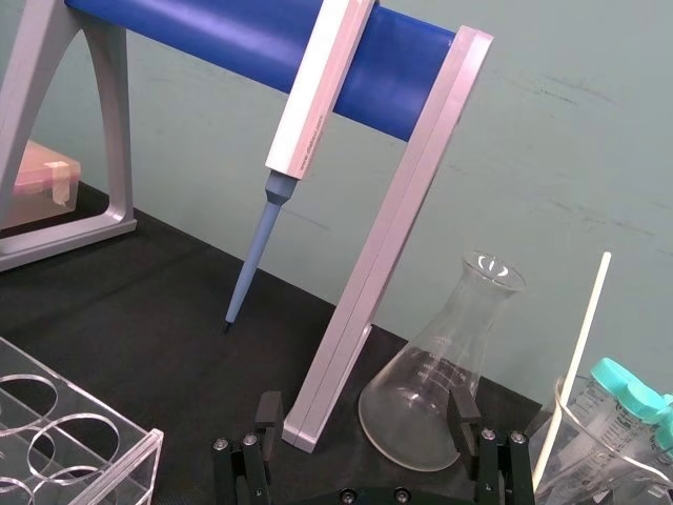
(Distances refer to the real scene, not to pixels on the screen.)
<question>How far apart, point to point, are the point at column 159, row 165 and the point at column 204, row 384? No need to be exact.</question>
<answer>61 cm</answer>
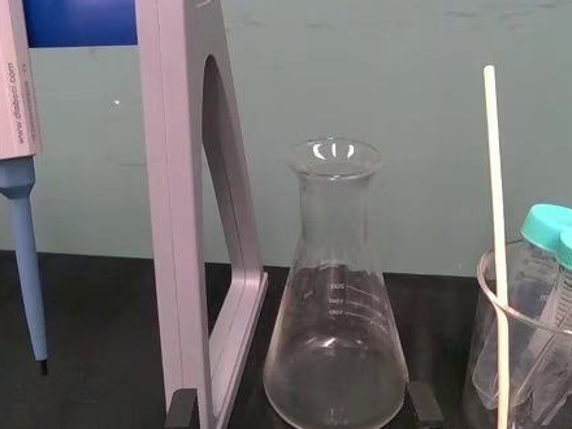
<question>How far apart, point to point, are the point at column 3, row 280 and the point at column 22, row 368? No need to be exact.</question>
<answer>12 cm</answer>
